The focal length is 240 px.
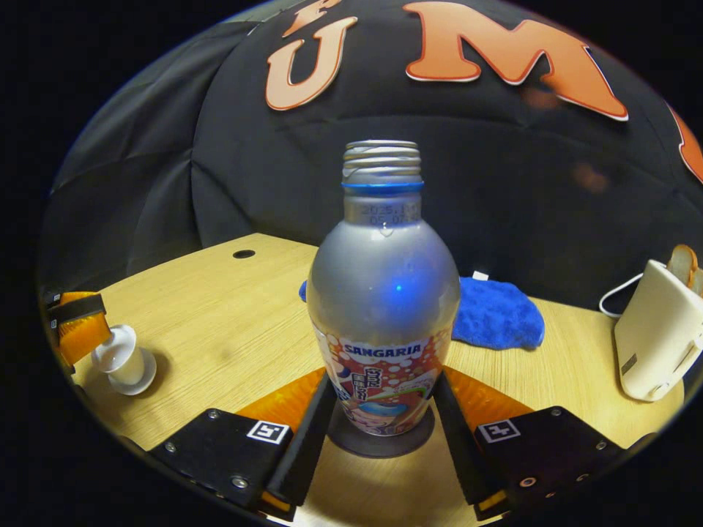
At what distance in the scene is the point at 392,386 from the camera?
77mm

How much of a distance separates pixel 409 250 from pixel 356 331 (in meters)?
0.031

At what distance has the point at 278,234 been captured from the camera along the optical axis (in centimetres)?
54.0

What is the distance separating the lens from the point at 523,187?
8.43 inches

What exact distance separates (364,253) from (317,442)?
0.330 feet

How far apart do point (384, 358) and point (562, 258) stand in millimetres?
307

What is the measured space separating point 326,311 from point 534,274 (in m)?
0.315

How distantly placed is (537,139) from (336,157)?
30.6cm

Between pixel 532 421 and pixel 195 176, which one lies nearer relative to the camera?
pixel 532 421

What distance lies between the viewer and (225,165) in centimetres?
49.9

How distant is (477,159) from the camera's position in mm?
234

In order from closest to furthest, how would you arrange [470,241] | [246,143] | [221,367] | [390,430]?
[390,430]
[221,367]
[470,241]
[246,143]

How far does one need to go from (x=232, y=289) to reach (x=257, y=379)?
0.613 feet

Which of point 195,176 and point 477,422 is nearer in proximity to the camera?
point 477,422

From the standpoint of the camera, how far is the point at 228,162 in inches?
19.55

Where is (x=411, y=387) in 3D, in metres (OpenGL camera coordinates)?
(0.023, -0.057, -0.080)

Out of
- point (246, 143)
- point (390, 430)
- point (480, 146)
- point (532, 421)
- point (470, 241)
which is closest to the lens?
point (532, 421)

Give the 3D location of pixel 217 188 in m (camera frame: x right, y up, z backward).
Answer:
(-0.363, 0.224, -0.517)

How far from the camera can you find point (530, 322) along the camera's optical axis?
18.1cm

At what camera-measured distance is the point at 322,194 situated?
0.410 meters

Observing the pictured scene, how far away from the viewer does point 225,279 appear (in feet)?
1.133

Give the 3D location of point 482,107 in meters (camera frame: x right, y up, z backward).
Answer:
(0.151, 0.224, -0.191)

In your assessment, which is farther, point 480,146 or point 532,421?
point 480,146
